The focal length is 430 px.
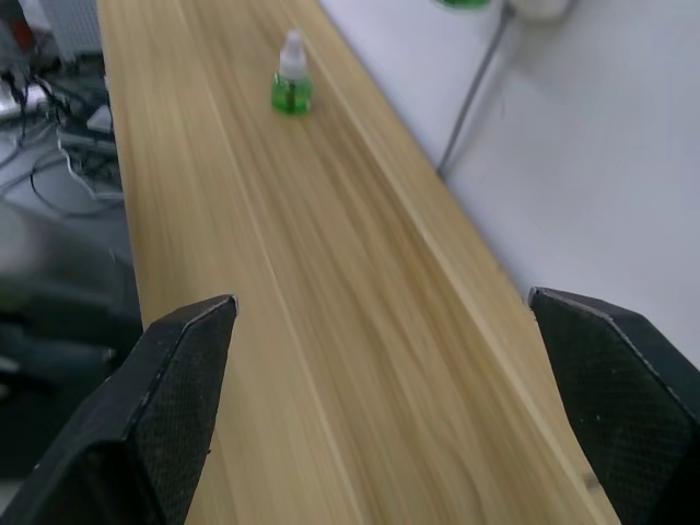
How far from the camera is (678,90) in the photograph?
0.741ft

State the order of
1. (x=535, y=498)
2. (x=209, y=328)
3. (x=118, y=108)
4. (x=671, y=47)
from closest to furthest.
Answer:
(x=209, y=328) → (x=671, y=47) → (x=535, y=498) → (x=118, y=108)

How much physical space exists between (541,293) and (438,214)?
11.75 inches

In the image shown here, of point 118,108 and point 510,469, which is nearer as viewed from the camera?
point 510,469

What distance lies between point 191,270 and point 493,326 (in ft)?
0.794

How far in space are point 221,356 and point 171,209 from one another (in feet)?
1.005

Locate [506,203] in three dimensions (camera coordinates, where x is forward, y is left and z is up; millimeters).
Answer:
(370, -137, 52)

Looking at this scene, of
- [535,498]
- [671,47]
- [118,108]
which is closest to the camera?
[671,47]

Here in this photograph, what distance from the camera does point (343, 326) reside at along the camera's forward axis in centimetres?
32.2

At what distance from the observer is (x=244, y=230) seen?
0.361 m

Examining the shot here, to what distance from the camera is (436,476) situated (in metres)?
0.272

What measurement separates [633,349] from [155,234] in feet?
1.146

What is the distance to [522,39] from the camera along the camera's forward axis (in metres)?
0.309

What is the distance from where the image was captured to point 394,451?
0.912ft

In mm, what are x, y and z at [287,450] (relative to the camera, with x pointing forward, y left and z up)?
(270, 41, -119)

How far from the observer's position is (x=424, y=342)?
1.054 feet

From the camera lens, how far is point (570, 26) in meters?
0.273

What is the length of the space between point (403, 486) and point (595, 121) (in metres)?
0.267

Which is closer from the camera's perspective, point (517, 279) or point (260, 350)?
point (260, 350)

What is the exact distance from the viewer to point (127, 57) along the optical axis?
18.83 inches

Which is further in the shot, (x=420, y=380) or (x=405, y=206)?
(x=405, y=206)

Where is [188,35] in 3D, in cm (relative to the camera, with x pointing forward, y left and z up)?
(52.1, 20.3, 28.6)

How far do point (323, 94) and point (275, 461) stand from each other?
38.3 cm
